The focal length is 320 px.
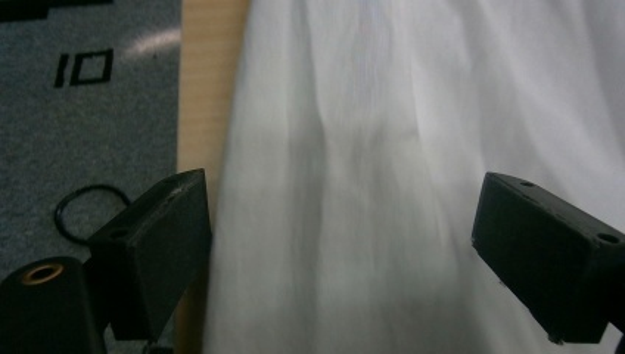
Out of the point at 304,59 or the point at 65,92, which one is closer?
the point at 304,59

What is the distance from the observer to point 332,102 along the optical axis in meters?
0.117

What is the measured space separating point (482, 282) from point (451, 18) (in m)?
0.115

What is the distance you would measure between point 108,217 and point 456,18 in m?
0.785

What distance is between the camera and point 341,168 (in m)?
0.107

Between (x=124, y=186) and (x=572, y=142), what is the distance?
82.1 centimetres

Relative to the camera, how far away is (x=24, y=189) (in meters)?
0.732

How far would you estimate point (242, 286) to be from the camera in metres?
0.097

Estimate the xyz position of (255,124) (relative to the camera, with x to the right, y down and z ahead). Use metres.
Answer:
(-0.020, -0.019, 0.115)

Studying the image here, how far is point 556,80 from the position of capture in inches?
5.16

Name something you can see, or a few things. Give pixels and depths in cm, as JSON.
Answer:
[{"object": "skirt", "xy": [404, 148], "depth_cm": 11.0}]

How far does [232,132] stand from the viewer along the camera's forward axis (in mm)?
114

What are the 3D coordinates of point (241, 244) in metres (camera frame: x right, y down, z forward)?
(-0.023, 0.021, 0.101)

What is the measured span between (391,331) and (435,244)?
0.096 feet

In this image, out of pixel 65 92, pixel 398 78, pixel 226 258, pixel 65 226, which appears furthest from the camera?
pixel 65 92

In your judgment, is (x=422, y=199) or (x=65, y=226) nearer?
(x=422, y=199)

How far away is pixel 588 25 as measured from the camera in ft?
0.479

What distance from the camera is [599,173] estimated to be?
0.370ft
